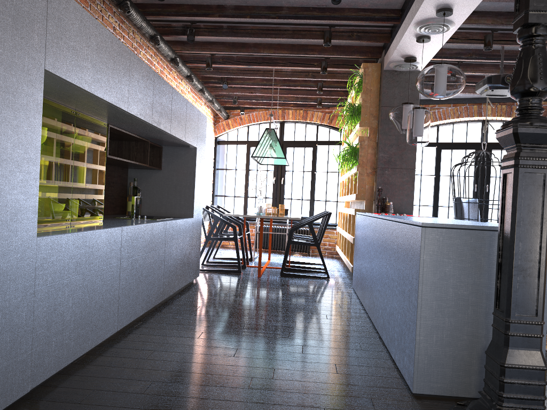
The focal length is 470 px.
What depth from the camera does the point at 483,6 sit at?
13.7ft

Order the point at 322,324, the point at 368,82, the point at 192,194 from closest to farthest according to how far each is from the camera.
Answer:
the point at 322,324 < the point at 192,194 < the point at 368,82

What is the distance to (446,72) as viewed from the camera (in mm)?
3411

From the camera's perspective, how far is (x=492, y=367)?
6.62 feet

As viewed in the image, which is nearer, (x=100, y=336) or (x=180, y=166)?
(x=100, y=336)

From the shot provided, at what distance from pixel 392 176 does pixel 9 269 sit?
412cm

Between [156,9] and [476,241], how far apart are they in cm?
366

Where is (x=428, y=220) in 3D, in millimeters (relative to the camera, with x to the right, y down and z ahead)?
(894, 73, 2738)

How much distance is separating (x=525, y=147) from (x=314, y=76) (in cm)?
479

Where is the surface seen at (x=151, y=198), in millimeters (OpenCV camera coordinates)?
(-1248, -95, 4865)

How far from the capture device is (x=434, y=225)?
7.46ft

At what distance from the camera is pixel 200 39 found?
17.8ft

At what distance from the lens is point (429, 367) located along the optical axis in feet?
7.48

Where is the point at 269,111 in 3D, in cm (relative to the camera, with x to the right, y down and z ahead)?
(-7, -180, 880)

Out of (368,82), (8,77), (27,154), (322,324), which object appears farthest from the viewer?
(368,82)

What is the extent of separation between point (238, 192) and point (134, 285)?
4251cm

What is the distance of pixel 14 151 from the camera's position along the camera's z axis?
72.2 inches

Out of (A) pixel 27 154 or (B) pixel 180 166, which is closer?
(A) pixel 27 154

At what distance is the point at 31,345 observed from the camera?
2.02m

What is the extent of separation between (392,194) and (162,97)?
275 centimetres

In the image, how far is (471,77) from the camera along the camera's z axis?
6296 millimetres

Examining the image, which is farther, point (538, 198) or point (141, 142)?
point (141, 142)

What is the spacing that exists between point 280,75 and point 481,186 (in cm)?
383
